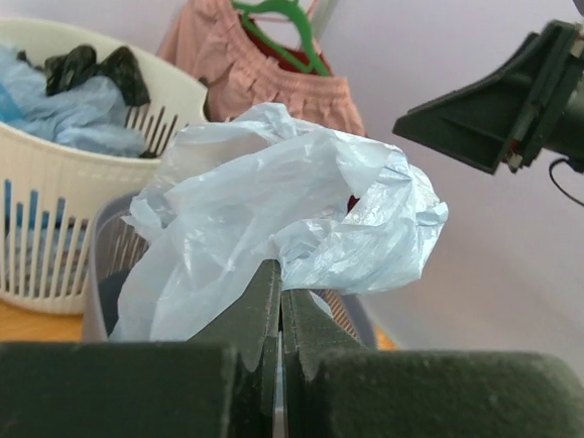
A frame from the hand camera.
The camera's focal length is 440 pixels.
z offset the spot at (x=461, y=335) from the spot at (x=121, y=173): 0.43 m.
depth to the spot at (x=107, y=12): 0.67 m.
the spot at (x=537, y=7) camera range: 0.71 m.
